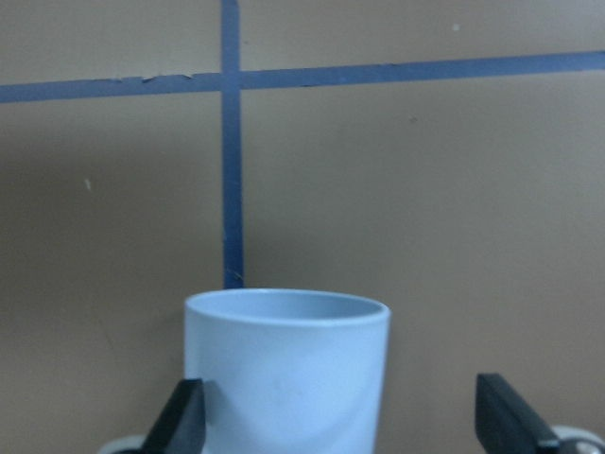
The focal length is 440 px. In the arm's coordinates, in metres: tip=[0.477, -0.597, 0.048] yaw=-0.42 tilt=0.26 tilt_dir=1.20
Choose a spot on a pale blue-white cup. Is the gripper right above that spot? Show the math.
Pale blue-white cup: at (288, 361)
Going straight down, the gripper lands at: (337, 386)
Offset right in the image ≈ -0.015 m
Offset up in the image ≈ 0.012 m
Image right, in the arm's axes = (cos(yaw), sin(yaw)) = (cos(-0.42), sin(-0.42)) = (0.913, -0.408)
Image up, in the arm's axes = (-sin(yaw), cos(yaw)) = (0.408, 0.913)
Move = offset right × image right + offset up × image up = -0.015 × (0.913, -0.408) + 0.012 × (0.408, 0.913) = (-0.009, 0.017) m
Goal = tip + move = (0.477, -0.597) + (-0.009, 0.017) = (0.468, -0.580) m
Distance to move = √((-0.009)² + 0.017²) = 0.019 m
Lined up (within 0.02 m)? 0.019 < 0.02, so yes
